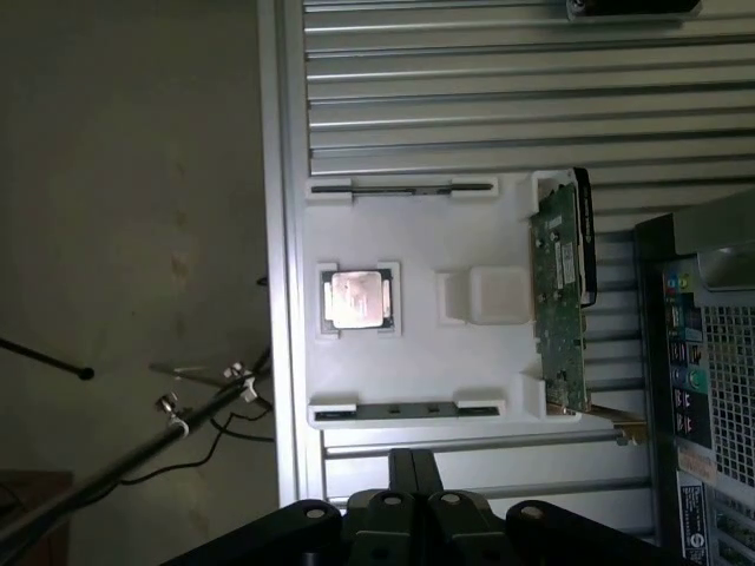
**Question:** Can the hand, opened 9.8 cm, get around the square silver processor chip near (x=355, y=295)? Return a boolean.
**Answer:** true

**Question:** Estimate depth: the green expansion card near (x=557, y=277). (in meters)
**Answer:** 0.314 m

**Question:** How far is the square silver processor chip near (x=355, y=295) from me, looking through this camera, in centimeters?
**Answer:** 34.6 cm

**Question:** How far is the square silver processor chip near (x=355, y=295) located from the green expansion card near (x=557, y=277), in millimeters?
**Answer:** 142 mm

